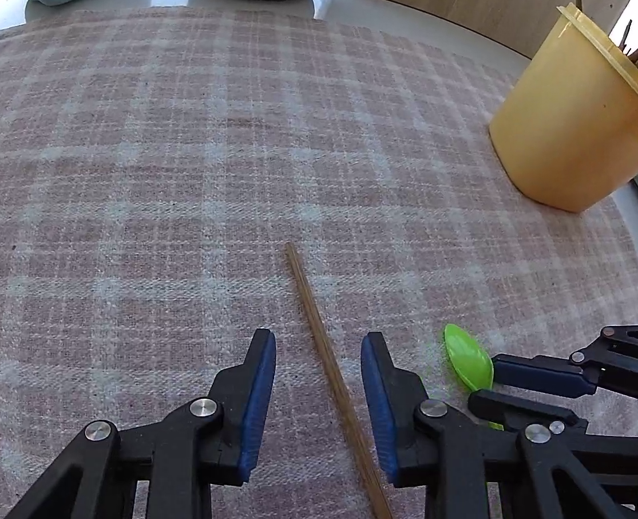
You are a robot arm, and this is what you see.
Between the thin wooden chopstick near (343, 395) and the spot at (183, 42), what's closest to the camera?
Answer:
the thin wooden chopstick near (343, 395)
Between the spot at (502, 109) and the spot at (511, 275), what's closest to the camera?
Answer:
the spot at (511, 275)
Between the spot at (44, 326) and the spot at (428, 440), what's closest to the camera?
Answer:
the spot at (428, 440)
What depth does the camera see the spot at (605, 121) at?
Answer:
Looks like 161 millimetres.
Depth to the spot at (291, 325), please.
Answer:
Close to 151 millimetres.
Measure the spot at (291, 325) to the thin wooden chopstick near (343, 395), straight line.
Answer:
Just about 38 millimetres.
